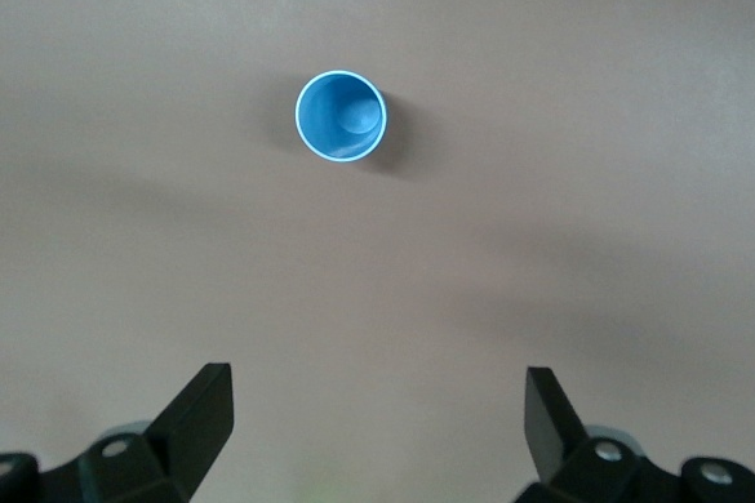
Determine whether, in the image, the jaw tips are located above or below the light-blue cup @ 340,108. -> below
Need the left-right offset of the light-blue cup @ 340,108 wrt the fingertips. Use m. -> 0.066 to the left
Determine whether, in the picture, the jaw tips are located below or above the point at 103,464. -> above
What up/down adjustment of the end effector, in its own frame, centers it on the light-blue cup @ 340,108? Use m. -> 0.108 up
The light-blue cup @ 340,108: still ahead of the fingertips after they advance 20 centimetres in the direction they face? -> yes
